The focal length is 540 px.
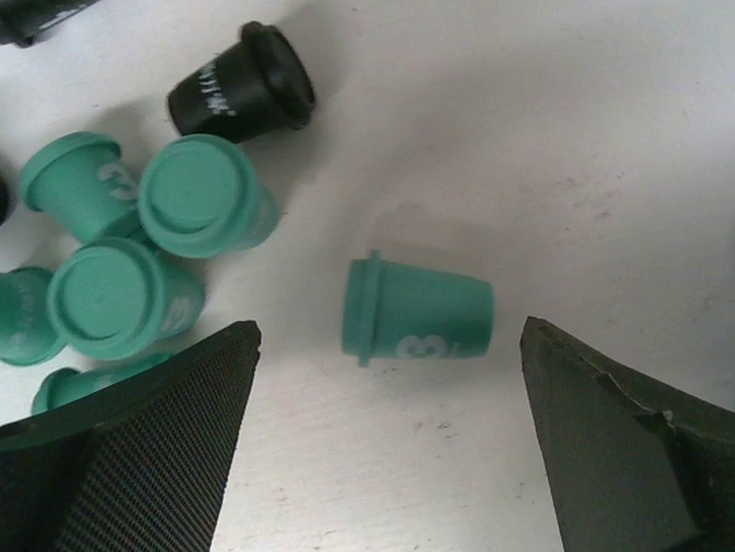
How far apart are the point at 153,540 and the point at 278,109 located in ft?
0.415

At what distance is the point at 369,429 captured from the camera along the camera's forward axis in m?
0.184

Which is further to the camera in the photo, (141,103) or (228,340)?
(141,103)

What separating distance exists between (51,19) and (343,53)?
0.366ft

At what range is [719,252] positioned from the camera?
167 millimetres

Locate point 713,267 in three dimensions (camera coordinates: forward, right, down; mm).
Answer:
(168, 112, -3)

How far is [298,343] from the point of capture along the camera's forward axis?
0.624ft

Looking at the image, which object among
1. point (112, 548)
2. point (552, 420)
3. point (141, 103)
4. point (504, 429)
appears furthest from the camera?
point (141, 103)

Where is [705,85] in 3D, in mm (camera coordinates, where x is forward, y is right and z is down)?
(171, 112, -63)

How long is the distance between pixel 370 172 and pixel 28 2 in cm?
13.7

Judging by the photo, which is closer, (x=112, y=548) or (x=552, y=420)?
(x=112, y=548)

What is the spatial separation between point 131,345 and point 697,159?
18.7 centimetres

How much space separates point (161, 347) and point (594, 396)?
15.1 cm

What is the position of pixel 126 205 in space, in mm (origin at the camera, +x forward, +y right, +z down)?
(179, -79, -23)

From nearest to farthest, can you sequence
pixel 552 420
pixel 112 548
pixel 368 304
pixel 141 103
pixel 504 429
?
pixel 112 548
pixel 552 420
pixel 368 304
pixel 504 429
pixel 141 103

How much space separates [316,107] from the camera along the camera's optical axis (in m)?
0.195

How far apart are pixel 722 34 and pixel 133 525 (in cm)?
21.4

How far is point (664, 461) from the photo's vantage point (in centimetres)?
7.0

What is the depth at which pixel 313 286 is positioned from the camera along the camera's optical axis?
0.625 ft

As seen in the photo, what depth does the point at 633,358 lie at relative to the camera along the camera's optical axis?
0.559 feet

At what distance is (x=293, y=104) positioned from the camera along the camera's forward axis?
172 mm

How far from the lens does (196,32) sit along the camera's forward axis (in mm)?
206
